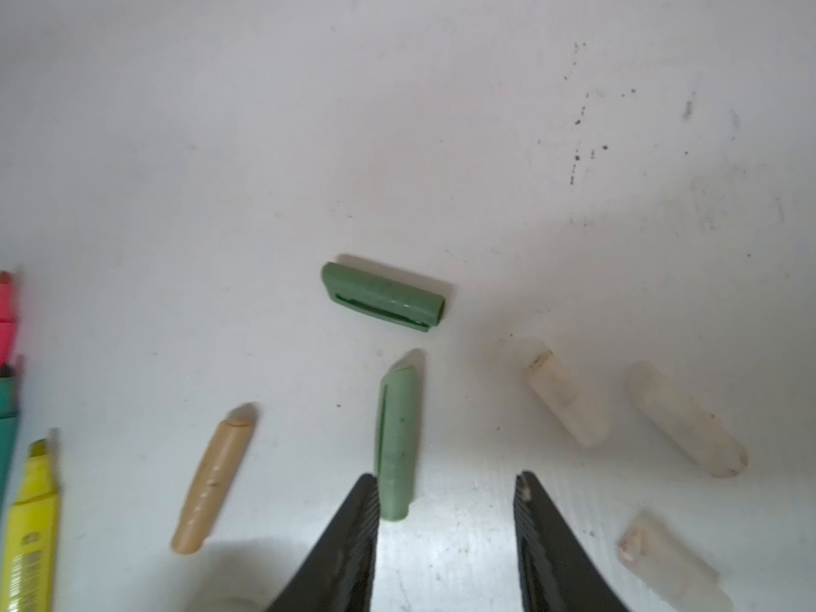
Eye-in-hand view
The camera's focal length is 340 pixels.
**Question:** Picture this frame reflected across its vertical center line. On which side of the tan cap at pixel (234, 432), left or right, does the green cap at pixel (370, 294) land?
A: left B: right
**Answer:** A

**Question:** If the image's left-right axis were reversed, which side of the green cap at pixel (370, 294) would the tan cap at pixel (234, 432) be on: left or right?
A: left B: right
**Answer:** B

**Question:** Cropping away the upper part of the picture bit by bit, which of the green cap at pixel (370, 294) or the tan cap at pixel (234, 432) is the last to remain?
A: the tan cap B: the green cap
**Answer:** A

